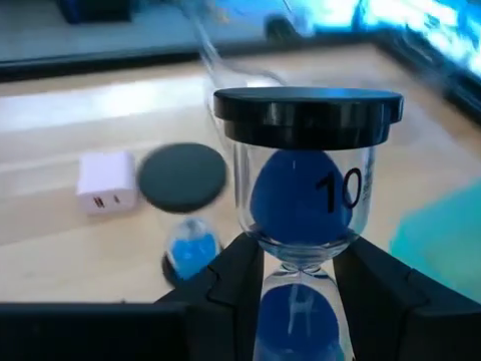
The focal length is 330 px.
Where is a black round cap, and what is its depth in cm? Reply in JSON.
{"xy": [278, 116], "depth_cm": 6.7}
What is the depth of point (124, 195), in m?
0.260
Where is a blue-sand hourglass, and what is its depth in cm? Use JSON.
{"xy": [307, 131], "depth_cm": 6.7}
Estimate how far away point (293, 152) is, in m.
0.071
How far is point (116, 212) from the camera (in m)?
0.268
